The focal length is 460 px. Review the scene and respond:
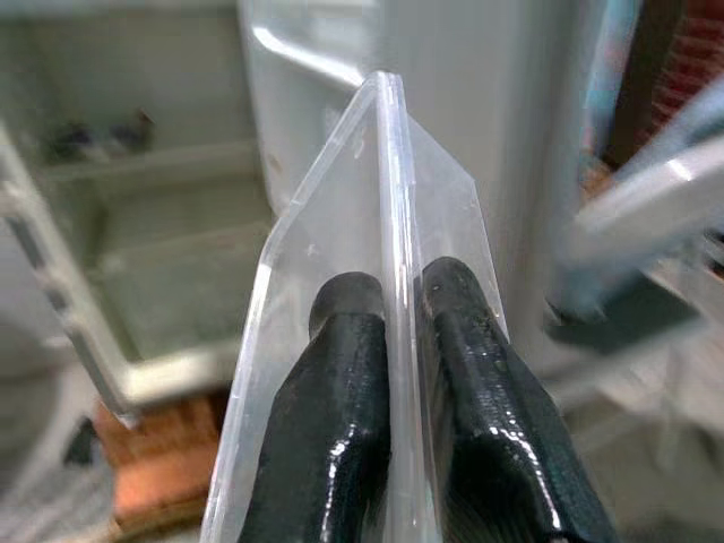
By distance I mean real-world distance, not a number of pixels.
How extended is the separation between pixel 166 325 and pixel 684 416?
42.11 inches

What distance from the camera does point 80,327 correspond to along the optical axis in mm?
689

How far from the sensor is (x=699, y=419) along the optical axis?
3.153 feet

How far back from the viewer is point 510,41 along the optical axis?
209mm

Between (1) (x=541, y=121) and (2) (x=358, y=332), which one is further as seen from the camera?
(1) (x=541, y=121)

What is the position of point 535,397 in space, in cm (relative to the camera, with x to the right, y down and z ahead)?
(2.3, 1.8, 6.2)

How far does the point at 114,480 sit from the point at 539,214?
0.925 m

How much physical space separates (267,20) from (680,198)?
41.3 cm

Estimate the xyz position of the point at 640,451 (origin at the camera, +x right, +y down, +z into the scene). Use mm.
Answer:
(552, 368, 902)

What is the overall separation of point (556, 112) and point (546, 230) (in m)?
0.062

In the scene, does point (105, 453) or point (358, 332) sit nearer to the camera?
point (358, 332)

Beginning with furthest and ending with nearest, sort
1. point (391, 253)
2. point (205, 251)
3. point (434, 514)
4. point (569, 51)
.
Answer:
point (205, 251) > point (569, 51) > point (391, 253) > point (434, 514)

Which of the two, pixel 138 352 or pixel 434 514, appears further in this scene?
pixel 138 352

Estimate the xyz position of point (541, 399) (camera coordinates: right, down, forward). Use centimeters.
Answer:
(2.4, 1.8, 6.2)

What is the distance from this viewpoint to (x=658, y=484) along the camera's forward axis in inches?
33.65

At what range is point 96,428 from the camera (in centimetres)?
82.5

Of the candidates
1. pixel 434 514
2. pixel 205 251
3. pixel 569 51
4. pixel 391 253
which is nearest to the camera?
pixel 434 514

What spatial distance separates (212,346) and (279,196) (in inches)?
16.82

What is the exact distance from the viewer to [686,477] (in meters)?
0.863

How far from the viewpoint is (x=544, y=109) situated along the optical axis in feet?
0.719

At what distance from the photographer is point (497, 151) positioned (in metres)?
0.238

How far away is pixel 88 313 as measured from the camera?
2.372 feet

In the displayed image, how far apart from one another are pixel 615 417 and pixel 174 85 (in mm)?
1113
